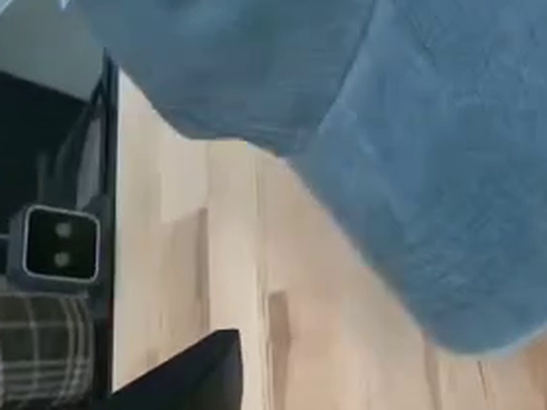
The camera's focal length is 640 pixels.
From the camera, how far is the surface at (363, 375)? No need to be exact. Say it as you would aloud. Twenty-four centimetres
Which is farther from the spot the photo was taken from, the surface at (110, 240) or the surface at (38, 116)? The surface at (38, 116)
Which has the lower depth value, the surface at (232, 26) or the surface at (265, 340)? The surface at (232, 26)
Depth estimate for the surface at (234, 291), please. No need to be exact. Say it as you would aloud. Thirty-one centimetres
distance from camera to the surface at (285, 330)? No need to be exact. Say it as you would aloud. Twenty-eight centimetres
